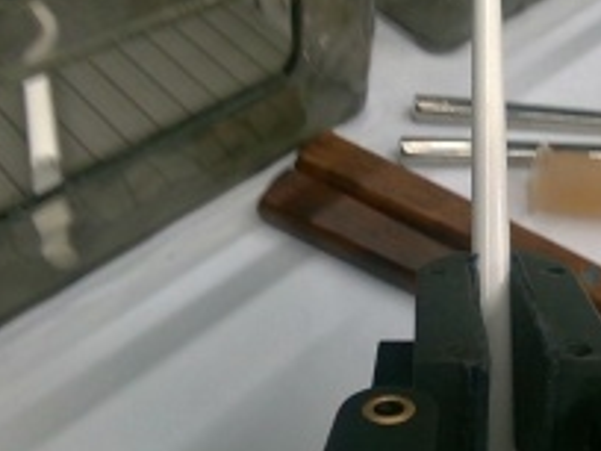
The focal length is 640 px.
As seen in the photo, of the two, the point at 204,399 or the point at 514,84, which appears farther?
the point at 514,84

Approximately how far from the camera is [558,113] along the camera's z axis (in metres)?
0.205

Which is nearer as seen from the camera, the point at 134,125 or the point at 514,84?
the point at 134,125

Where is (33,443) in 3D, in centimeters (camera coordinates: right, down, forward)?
(-5.6, 4.7, 14.8)

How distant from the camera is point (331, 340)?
0.528ft

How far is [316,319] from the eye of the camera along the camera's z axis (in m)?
0.165

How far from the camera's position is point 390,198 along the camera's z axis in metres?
0.175

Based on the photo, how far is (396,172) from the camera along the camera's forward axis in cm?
18.0

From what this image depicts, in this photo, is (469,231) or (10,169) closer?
(10,169)

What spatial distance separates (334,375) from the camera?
0.509ft

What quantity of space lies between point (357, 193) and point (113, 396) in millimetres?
79

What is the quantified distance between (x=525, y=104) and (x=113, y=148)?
13.0cm

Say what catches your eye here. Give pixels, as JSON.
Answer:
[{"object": "white chopstick", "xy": [484, 89]}]

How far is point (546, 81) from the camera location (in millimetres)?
222

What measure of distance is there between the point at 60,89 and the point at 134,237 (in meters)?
0.050

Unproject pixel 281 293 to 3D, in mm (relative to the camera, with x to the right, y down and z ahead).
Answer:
(-4, 18, 170)

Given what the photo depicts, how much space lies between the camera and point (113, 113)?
0.479ft

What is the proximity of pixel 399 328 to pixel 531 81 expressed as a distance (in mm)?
114
